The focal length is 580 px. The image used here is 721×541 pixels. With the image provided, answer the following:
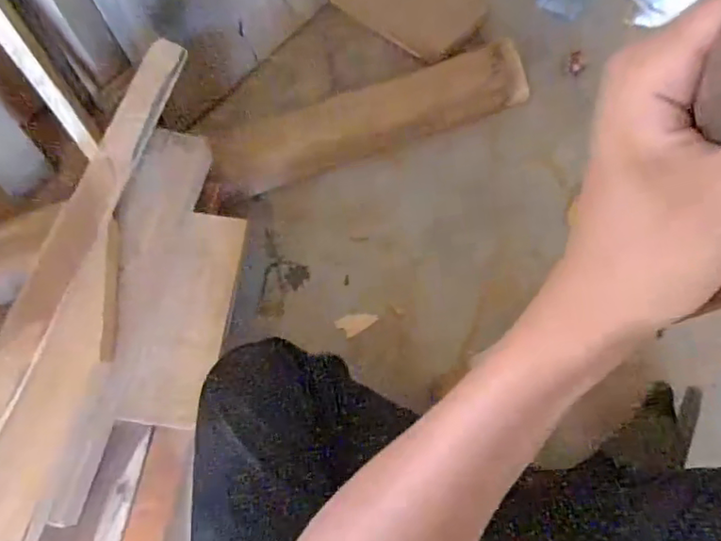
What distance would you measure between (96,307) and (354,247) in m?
0.353

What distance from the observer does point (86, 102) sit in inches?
35.18

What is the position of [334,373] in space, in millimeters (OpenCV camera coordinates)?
(-30, 117, 655)

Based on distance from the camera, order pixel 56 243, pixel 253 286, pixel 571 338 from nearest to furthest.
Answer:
pixel 571 338 → pixel 56 243 → pixel 253 286

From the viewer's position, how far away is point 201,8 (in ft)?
2.756

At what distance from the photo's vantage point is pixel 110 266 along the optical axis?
64.0 centimetres

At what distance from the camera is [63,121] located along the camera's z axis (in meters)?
0.788

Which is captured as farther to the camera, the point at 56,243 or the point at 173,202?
the point at 173,202

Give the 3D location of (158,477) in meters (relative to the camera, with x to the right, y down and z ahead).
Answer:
(-0.233, 0.238, 0.662)

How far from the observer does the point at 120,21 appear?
2.527 ft

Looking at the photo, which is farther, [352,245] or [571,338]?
[352,245]

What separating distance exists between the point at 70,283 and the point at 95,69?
0.398 m

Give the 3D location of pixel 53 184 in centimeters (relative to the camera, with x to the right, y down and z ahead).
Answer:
(-46.0, -12.9, 85.7)

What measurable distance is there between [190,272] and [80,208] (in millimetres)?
140

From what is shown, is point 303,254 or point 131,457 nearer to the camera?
point 131,457

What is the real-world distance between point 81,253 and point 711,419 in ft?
2.659

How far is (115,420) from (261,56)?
1.915 feet

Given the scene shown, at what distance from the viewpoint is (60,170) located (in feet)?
2.841

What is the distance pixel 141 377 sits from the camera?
0.647 metres

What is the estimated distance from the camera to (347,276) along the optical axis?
816 mm

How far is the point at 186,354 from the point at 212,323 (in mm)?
48

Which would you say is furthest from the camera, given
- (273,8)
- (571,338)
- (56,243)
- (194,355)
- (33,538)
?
(273,8)

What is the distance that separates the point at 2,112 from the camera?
2.586 feet
